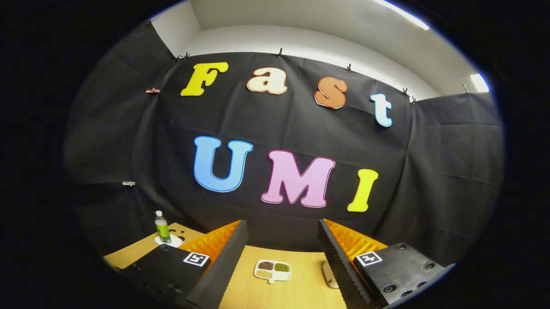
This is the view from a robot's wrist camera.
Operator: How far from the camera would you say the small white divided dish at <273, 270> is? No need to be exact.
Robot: 0.47m
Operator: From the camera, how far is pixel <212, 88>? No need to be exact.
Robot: 0.67m
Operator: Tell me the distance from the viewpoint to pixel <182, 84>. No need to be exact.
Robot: 0.67m
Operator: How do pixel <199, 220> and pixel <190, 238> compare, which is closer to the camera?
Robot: pixel <190, 238>
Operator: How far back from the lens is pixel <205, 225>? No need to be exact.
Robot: 0.73m
